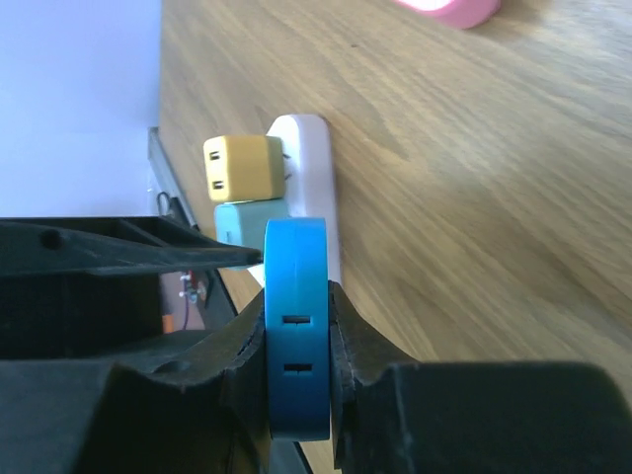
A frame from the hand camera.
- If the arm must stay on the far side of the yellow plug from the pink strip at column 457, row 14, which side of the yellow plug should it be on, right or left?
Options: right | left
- left
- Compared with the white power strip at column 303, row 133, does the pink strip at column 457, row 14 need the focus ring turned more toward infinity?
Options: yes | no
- no
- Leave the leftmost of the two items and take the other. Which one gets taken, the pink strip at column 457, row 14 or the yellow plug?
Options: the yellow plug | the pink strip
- the pink strip
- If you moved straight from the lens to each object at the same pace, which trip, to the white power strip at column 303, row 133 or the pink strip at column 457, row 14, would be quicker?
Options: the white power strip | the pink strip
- the pink strip
